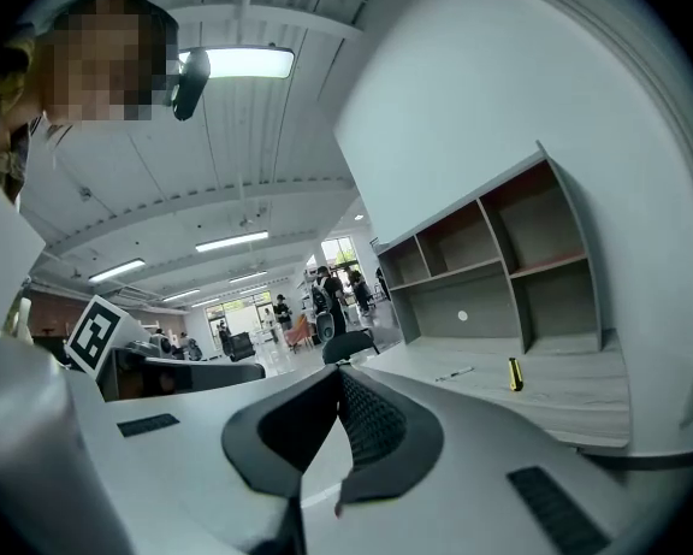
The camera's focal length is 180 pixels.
The camera is separated from the surface at x=211, y=198 by 1.9 metres.
The surface at x=412, y=319 sits 1.0 metres from the camera.
In the real scene, the surface at x=412, y=319 and the surface at x=211, y=198 are separated by 2.6 metres, point to point.
Between the surface at x=231, y=282 and the surface at x=333, y=148, the one lying at greater depth is the surface at x=231, y=282.
The picture puts the surface at x=339, y=145 at a depth of 1.3 metres.
